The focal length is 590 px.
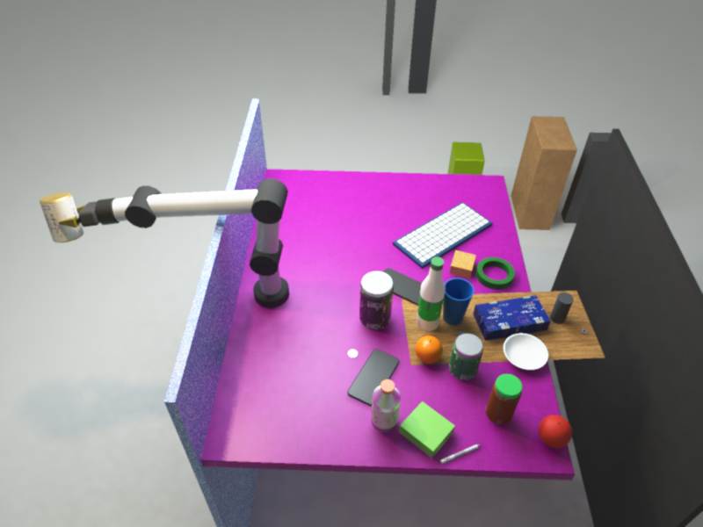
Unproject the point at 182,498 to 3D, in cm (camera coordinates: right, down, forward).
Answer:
(-57.0, 79.2, 197.4)

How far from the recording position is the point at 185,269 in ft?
8.90

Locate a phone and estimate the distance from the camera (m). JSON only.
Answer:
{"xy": [373, 376], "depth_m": 1.429}

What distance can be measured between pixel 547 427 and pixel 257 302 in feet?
2.59

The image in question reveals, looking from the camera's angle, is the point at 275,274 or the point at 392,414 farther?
the point at 275,274

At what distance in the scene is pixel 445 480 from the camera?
6.641ft

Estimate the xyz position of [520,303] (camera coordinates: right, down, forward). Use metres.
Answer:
(0.449, 0.106, 1.555)

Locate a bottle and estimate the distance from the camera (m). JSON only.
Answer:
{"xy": [431, 297], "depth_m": 1.441}

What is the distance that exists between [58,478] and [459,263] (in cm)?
155.1

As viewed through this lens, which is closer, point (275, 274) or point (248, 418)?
point (248, 418)

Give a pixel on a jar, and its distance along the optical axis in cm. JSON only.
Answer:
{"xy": [466, 357], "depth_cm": 136.4}

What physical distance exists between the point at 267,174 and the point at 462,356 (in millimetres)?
983

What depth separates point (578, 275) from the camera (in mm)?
2126

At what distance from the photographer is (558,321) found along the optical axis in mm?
1549

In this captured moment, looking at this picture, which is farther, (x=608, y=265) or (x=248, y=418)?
(x=608, y=265)

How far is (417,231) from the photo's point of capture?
178.0 centimetres

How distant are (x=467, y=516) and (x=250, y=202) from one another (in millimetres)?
1297

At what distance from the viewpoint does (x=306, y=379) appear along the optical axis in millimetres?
1432

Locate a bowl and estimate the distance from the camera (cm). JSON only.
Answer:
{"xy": [525, 351], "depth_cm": 148.9}

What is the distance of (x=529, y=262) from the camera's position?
276.4 cm

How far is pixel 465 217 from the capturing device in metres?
1.83
